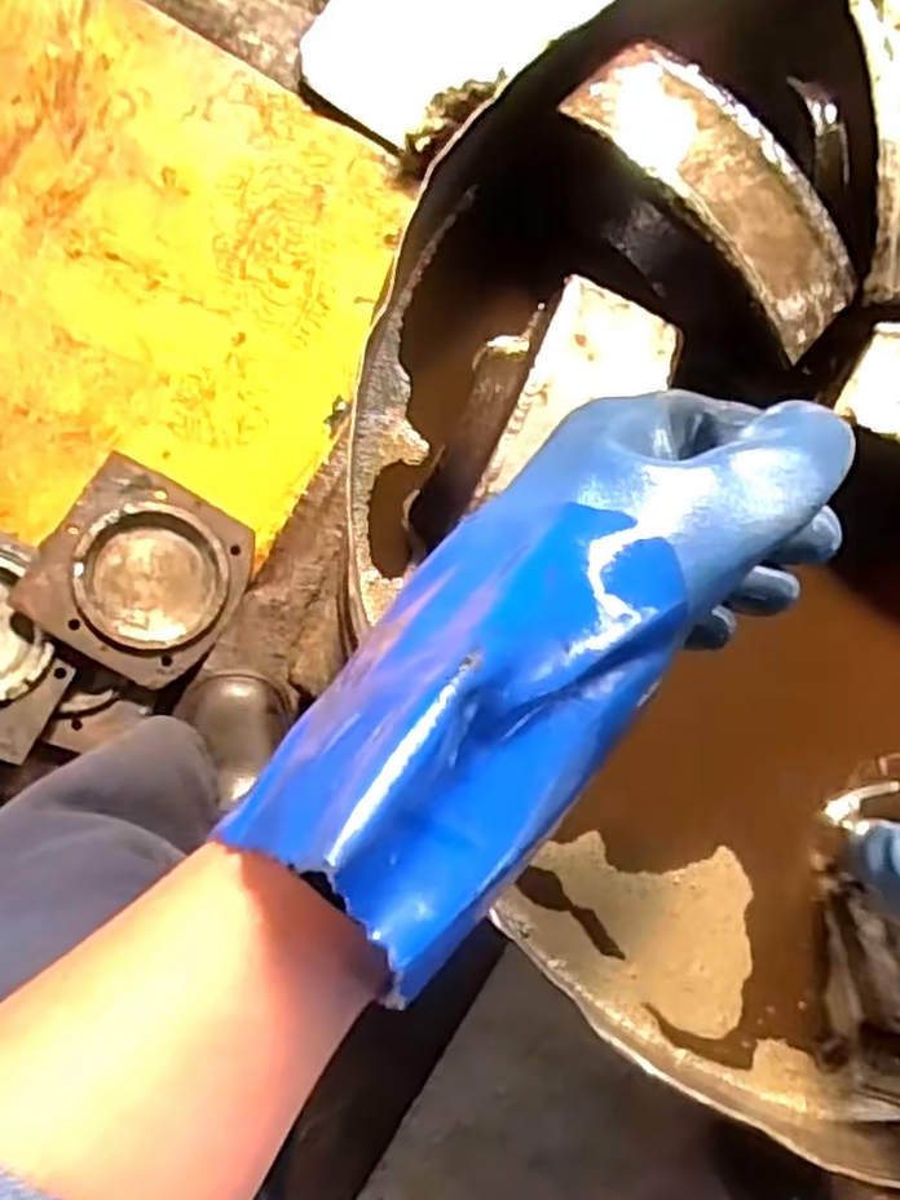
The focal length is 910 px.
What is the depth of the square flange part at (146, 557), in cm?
74.4
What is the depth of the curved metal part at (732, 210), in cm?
42.2
